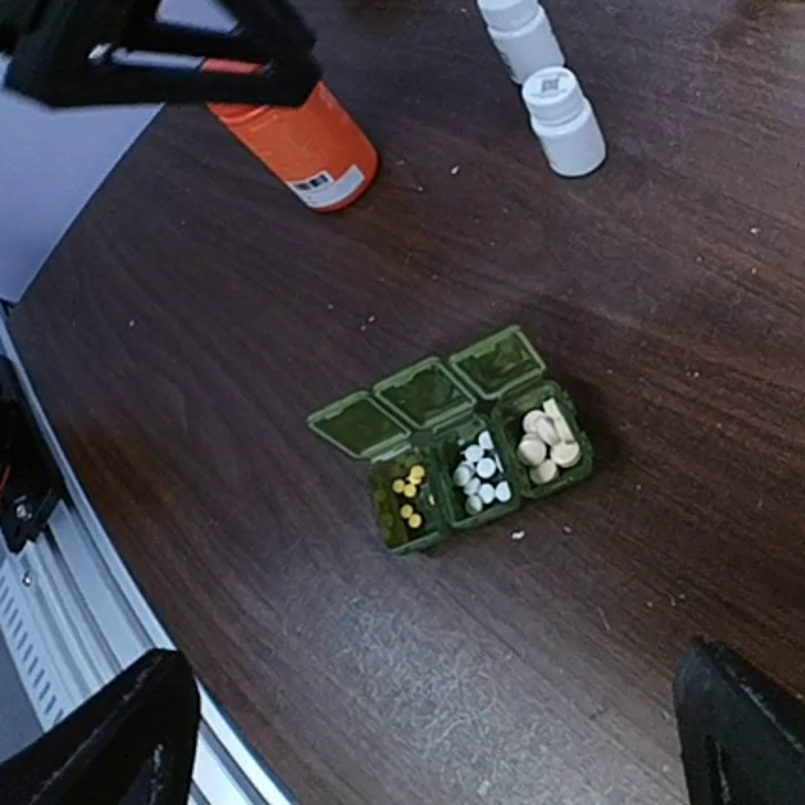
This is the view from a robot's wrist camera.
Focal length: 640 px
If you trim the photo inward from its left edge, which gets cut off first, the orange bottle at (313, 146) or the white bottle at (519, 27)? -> the orange bottle
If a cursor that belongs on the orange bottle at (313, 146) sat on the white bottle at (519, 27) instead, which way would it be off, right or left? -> right
